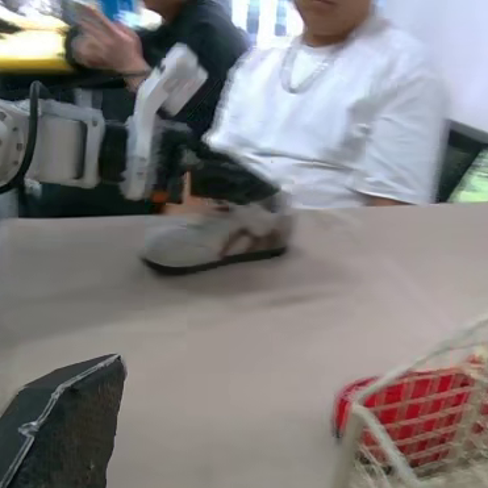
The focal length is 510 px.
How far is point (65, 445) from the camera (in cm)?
7.4
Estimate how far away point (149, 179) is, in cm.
41.7
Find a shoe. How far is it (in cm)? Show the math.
Pixel: (232, 234)
Edge pixels: (142, 250), (292, 221)
Apparent span = √((292 - 142)² + (250 - 221)²) = 153 px
Real span ≈ 14.6 cm
Distance from the camera = focal length · real span / apparent span = 510 · 14.6 / 153 = 48.7 cm
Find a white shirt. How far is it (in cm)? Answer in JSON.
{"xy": [359, 136], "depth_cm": 84.5}
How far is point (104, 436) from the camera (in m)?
0.090
